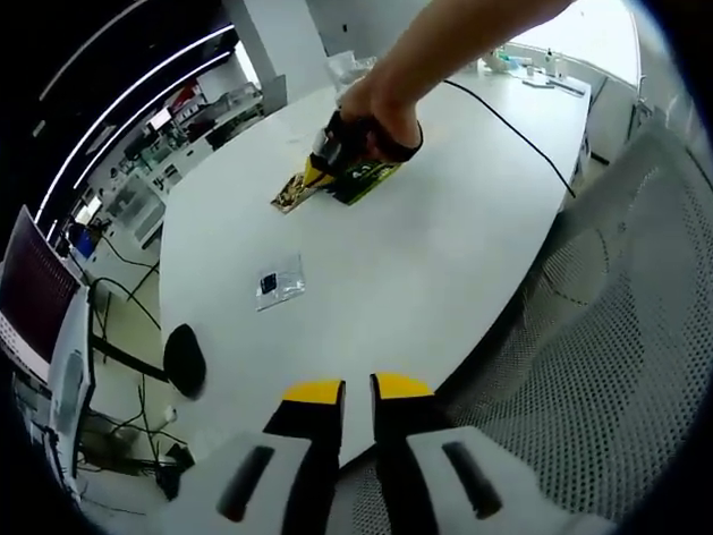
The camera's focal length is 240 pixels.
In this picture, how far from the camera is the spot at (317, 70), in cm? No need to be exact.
214

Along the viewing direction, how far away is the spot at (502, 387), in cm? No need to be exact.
15

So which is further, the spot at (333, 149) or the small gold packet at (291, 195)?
small gold packet at (291, 195)

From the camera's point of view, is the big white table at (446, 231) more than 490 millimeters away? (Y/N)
N

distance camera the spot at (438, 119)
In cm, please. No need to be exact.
42

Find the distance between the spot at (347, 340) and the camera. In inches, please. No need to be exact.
8

